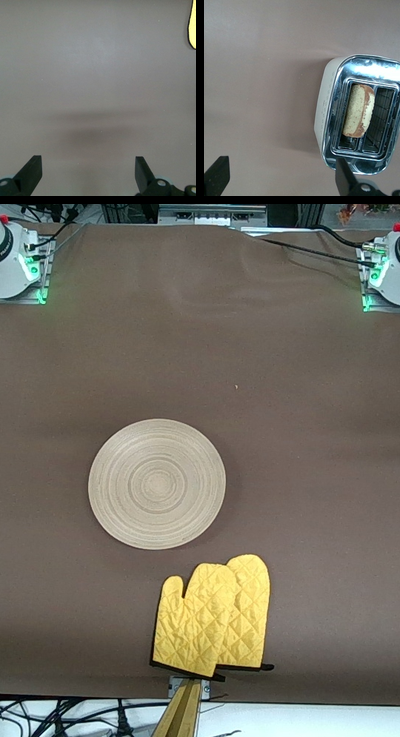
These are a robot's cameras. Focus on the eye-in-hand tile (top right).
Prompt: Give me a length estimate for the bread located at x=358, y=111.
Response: About 100 millimeters

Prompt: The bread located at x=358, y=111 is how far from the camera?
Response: About 336 millimeters

